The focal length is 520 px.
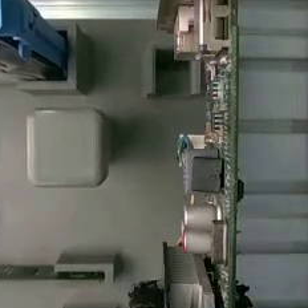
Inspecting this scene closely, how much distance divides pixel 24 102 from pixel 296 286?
0.696ft

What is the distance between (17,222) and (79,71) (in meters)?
0.11

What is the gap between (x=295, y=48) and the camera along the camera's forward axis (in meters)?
0.33

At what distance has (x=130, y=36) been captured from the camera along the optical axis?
329mm

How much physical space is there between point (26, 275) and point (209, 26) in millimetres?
233

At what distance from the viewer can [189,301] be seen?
13.1cm

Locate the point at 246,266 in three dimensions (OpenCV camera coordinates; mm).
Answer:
(61, 74, 342)

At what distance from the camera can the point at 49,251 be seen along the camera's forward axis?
0.34 meters

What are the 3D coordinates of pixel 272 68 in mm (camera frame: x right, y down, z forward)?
(76, -55, 334)

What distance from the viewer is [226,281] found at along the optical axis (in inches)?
4.93

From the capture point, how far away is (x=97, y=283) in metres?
0.31

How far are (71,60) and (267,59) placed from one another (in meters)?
0.13

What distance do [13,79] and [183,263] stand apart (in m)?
0.19

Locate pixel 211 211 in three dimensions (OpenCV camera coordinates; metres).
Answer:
(0.016, 0.016, 0.142)

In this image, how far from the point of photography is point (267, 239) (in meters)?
0.34

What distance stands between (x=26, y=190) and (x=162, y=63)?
119 millimetres

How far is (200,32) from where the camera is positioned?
0.13 m

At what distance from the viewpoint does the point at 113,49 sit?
1.081 feet
